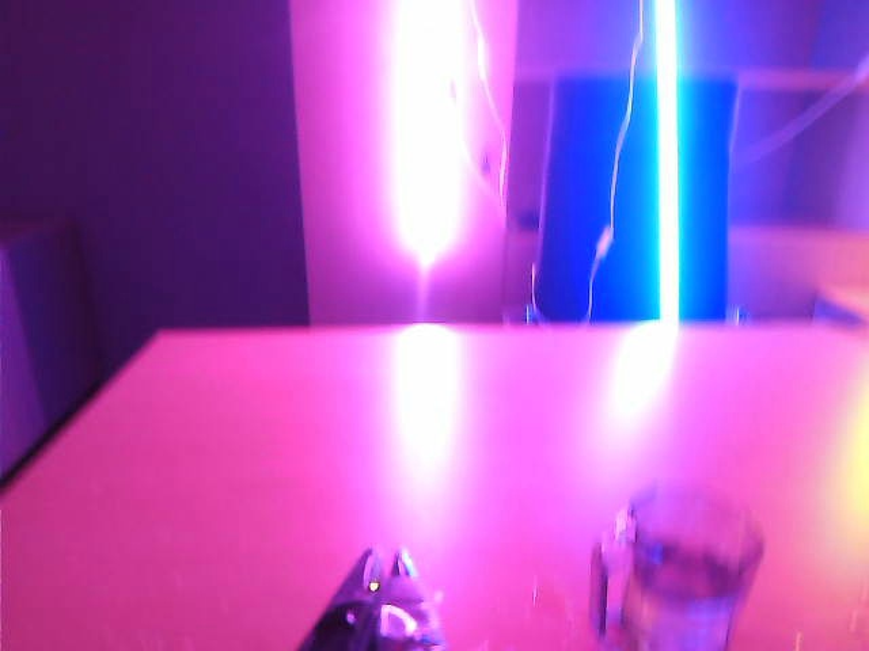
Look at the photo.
1. Where's the mug seen at (x=676, y=562) relative to the claw, left or right?
Right.
2. fingertips to the mug seen at (x=676, y=562), forward component along the gripper's axis only?
About 20.6cm.
